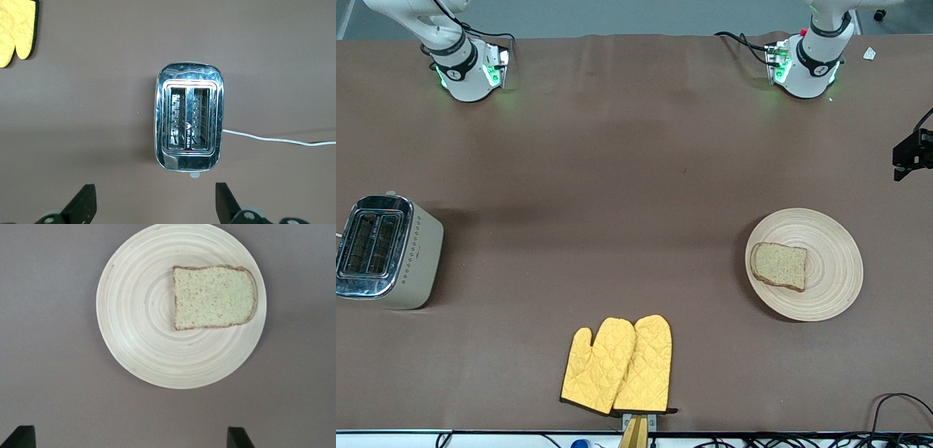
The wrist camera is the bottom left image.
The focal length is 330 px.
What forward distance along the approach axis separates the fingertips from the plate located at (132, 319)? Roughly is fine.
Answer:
About 44 centimeters.
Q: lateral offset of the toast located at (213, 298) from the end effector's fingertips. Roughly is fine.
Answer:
12 centimeters right.
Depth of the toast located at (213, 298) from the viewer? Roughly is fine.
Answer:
About 57 centimeters.
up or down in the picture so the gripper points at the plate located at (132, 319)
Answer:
Up.
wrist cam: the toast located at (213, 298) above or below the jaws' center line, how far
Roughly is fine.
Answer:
7 centimeters up.
